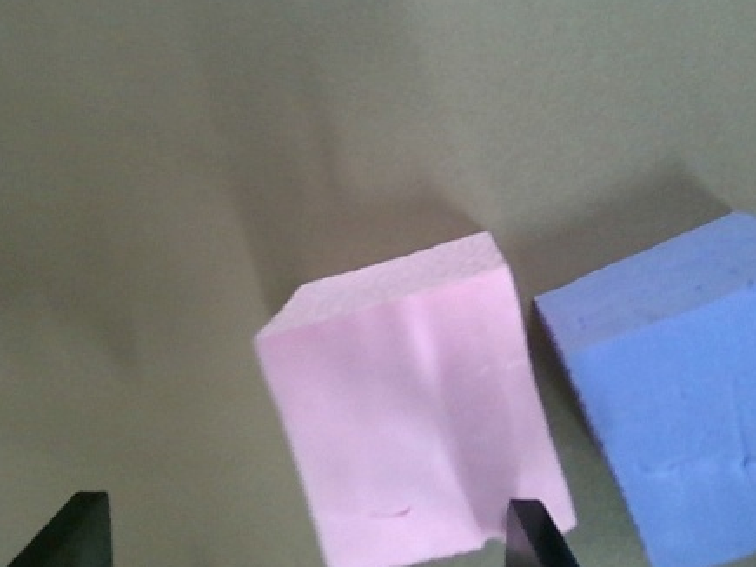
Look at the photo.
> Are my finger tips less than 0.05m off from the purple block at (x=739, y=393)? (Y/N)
N
